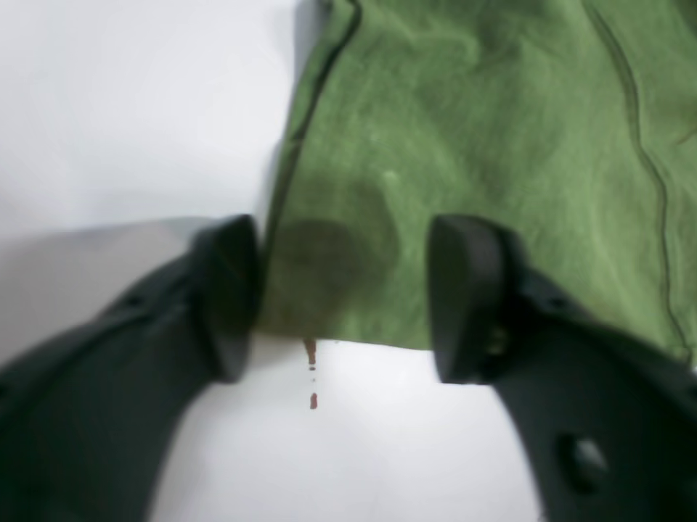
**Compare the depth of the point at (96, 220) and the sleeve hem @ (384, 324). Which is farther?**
the sleeve hem @ (384, 324)

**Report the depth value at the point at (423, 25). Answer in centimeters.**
12.9 centimeters

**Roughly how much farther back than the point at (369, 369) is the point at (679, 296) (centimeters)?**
4.1 centimeters

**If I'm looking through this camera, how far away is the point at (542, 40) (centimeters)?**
14.0 centimeters

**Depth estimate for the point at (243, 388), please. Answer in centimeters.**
12.2 centimeters

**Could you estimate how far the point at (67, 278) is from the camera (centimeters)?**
10.6 centimeters

